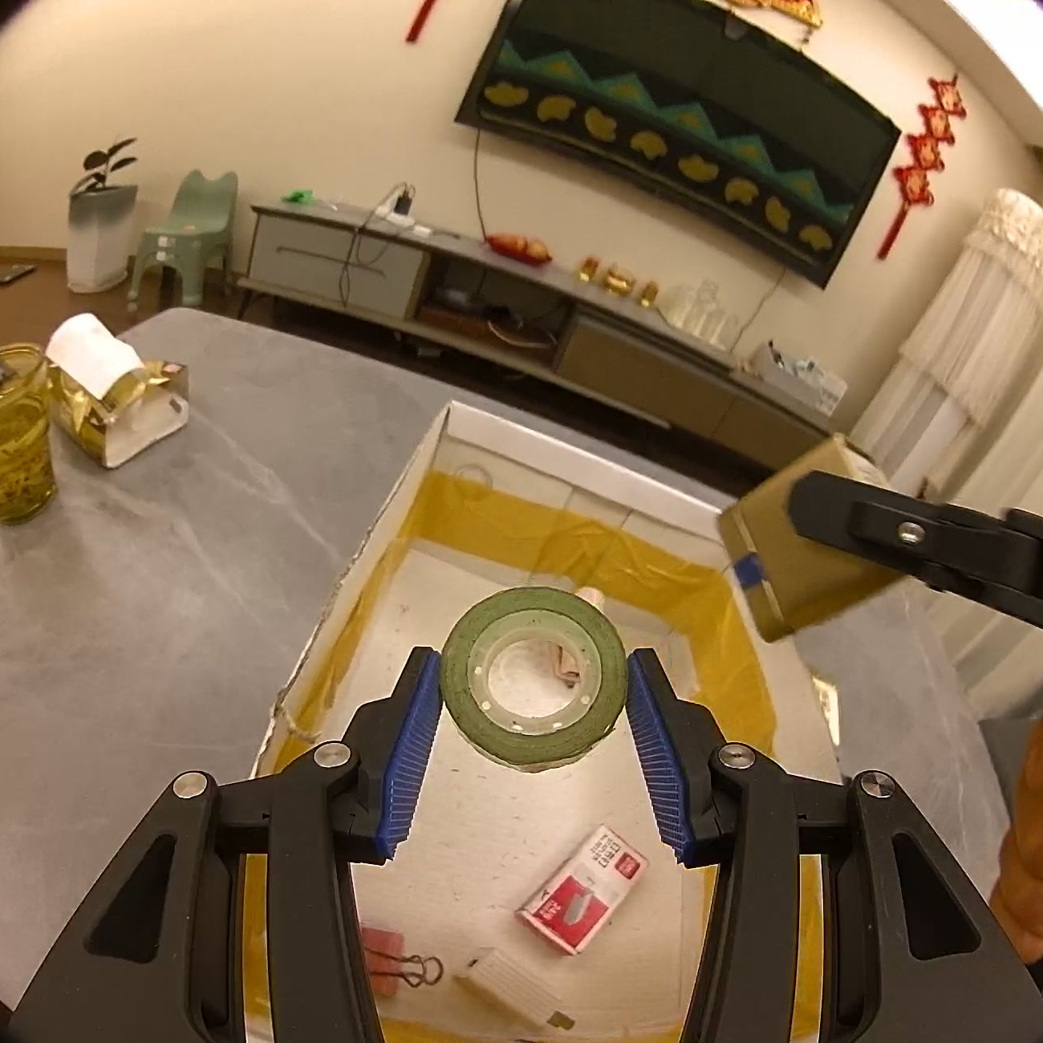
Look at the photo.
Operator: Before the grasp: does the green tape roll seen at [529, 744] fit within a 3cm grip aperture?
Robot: No.
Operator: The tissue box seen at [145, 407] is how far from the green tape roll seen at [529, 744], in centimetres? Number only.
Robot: 38.4
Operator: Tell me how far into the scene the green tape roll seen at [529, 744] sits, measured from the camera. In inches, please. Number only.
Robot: 4.3
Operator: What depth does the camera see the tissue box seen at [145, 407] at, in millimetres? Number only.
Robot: 294
